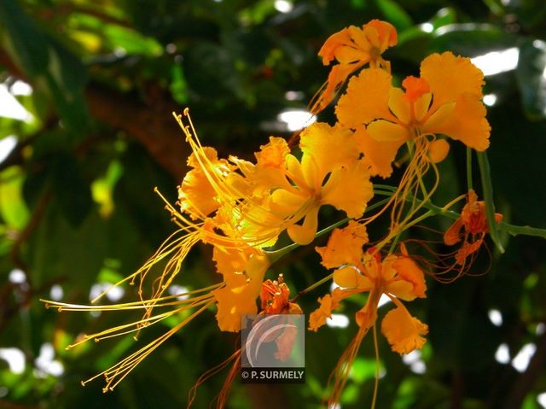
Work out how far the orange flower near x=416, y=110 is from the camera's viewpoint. ~46.2 centimetres
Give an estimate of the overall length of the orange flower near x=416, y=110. ~4.5 centimetres
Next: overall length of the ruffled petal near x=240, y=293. ~2.7 centimetres
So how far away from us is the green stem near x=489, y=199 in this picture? ~44.3 centimetres
